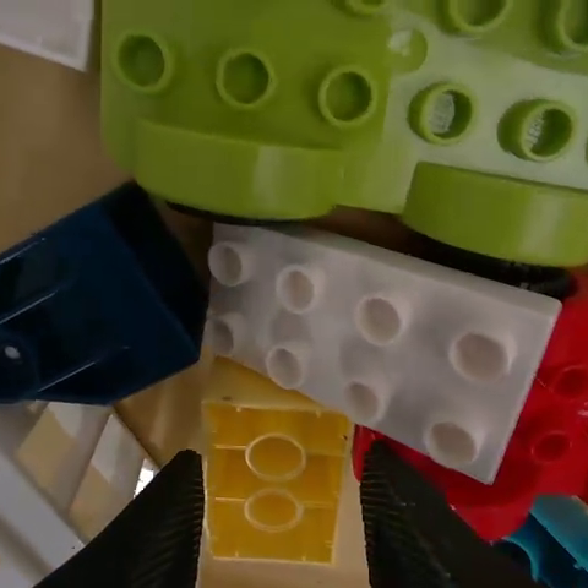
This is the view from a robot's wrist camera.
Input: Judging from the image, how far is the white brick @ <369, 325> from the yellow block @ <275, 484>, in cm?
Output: 4.5 cm.
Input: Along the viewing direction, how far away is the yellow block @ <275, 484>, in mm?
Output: 104 mm.
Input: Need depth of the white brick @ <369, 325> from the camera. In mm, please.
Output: 82 mm.
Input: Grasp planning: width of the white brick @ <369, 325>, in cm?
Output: 3.1 cm.
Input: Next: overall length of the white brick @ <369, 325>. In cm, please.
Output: 5.8 cm.
